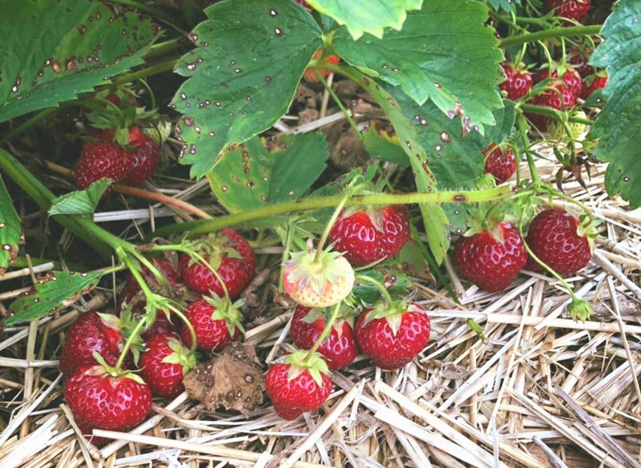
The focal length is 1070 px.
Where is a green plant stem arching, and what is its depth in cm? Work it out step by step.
Position in the image: (329, 203)
Opposite edges: (154, 234), (508, 188)
Apparent span = √((508 − 154)² + (234 − 188)²) = 357 px
Real span ≈ 14.2 cm
Distance from the camera = focal length × real span ÷ apparent span = 1070 × 14.2 ÷ 357 = 42.6 cm
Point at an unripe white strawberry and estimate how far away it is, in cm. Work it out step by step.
Position in the image: (318, 278)
Opposite edges: (283, 277), (353, 279)
Apparent span = √((353 − 283)² + (279 − 277)²) = 70 px
Real span ≈ 2.7 cm
Distance from the camera = focal length × real span ÷ apparent span = 1070 × 2.7 ÷ 70 = 41.3 cm
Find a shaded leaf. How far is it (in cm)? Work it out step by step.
Position in the image: (268, 170)
Opposite edges: (212, 191), (326, 150)
Apparent span = √((326 − 212)² + (191 − 150)²) = 121 px
Real span ≈ 6.0 cm
Distance from the camera = focal length × real span ÷ apparent span = 1070 × 6.0 ÷ 121 = 53.1 cm
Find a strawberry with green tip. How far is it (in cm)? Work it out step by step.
Position in the image: (106, 399)
Opposite edges: (65, 395), (150, 404)
Apparent span = √((150 − 65)² + (404 − 395)²) = 85 px
Real span ≈ 3.5 cm
Distance from the camera = focal length × real span ÷ apparent span = 1070 × 3.5 ÷ 85 = 44.1 cm
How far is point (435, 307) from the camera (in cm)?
50.5
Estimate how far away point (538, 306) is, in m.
0.50
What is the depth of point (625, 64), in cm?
45.0
